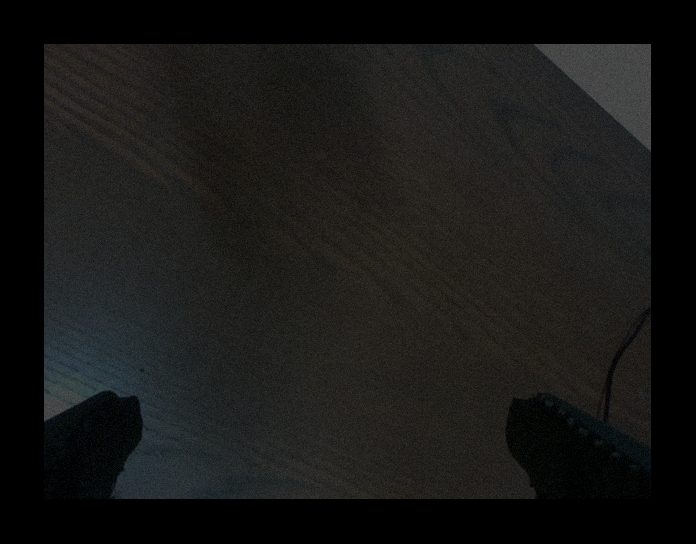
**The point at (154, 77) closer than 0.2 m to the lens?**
No

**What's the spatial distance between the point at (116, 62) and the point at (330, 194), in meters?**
Looks like 0.199 m.

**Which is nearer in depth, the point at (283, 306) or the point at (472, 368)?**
That's the point at (283, 306).

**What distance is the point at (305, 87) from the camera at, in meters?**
The point at (305, 87) sits about 0.370 m away.

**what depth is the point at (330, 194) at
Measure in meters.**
Maybe 0.377 m.

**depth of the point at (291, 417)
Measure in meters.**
0.357 m or so.

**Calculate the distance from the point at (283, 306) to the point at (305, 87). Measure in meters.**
They're about 0.198 m apart.

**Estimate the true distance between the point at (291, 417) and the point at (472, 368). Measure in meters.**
Roughly 0.202 m.

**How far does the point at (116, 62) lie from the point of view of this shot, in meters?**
Approximately 0.306 m.

